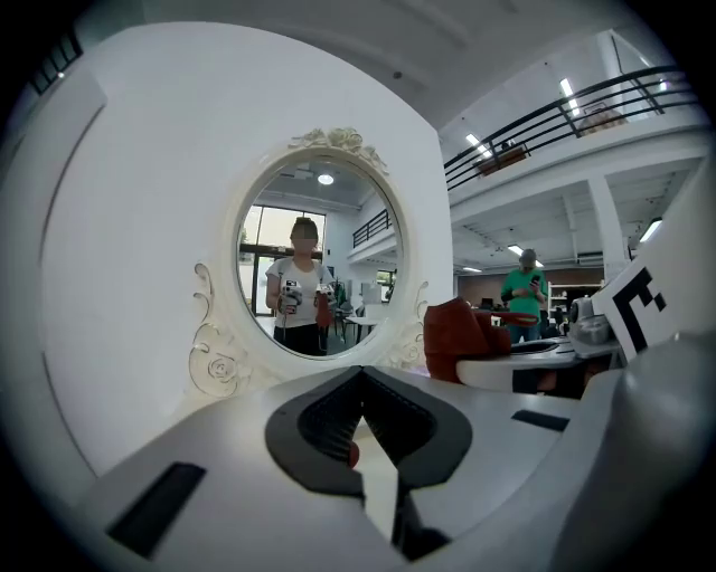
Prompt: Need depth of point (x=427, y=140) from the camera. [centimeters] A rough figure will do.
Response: approx. 64 cm

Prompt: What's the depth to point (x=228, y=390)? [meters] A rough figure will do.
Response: approx. 0.28 m

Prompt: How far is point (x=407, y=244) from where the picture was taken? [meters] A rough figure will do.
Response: approx. 0.49 m

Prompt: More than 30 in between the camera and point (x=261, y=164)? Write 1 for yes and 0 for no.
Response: 0

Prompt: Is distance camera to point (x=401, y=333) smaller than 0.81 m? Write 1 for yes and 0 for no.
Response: 1

